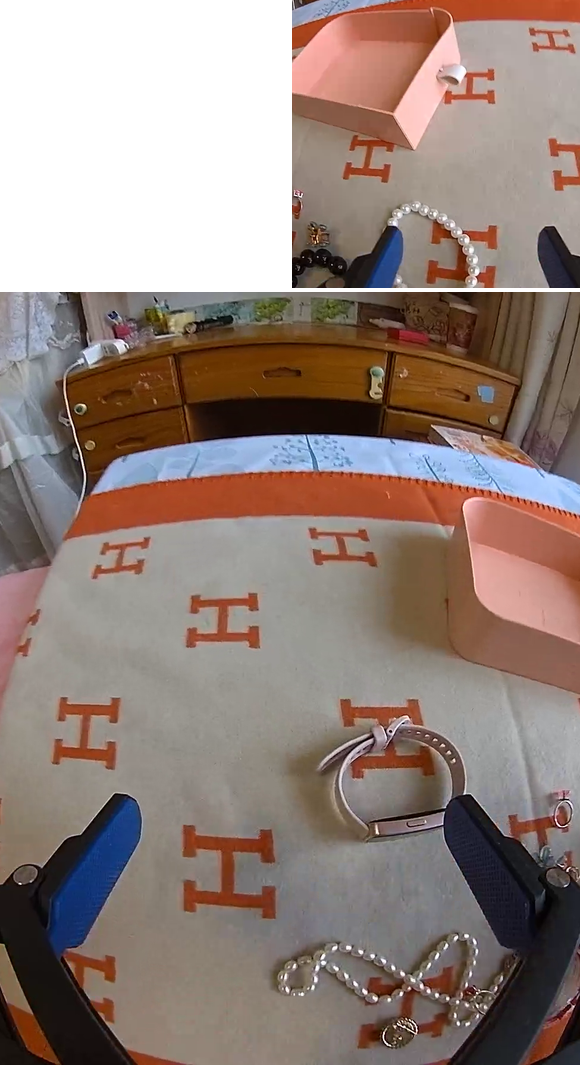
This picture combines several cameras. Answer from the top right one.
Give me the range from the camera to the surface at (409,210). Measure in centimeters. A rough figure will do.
About 20 centimeters from the camera.
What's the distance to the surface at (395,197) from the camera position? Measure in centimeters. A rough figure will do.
Roughly 21 centimeters.
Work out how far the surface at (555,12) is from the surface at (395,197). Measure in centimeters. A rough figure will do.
Roughly 28 centimeters in a straight line.
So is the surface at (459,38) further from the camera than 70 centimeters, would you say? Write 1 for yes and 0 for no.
0
